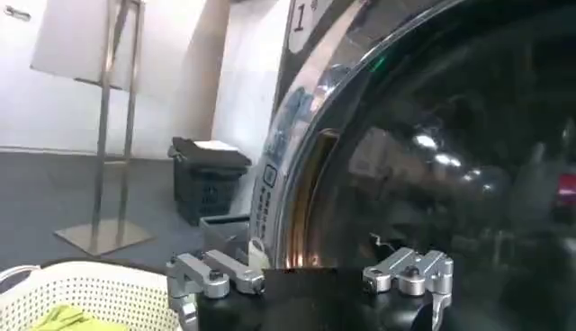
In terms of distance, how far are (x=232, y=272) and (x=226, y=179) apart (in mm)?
1705

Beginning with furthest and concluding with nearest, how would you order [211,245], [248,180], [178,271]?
[248,180] > [211,245] > [178,271]

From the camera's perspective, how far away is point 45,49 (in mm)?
1045

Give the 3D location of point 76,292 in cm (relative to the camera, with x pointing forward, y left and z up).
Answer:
(72.1, 53.1, -30.6)

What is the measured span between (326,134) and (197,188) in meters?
1.52

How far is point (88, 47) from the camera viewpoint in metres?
1.14

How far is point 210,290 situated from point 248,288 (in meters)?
0.02

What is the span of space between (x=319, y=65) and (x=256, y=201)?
0.16m

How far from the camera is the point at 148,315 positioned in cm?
71.1

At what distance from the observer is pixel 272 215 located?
309mm

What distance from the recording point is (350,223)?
0.34 m

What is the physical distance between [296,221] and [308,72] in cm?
15.3

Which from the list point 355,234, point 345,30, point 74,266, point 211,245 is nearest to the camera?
point 345,30

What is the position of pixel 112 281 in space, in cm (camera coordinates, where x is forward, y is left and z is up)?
(72.0, 44.0, -27.6)

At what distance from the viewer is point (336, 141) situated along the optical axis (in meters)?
0.30

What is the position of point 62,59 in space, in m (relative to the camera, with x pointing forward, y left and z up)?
(1.088, 0.856, 0.413)

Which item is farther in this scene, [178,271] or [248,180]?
[248,180]

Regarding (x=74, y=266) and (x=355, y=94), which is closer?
(x=355, y=94)

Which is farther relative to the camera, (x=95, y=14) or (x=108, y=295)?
(x=95, y=14)

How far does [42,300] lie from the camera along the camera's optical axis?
0.68 metres

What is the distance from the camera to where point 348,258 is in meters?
0.34

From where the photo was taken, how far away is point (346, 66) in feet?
0.79

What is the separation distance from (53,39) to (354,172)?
1.27 m
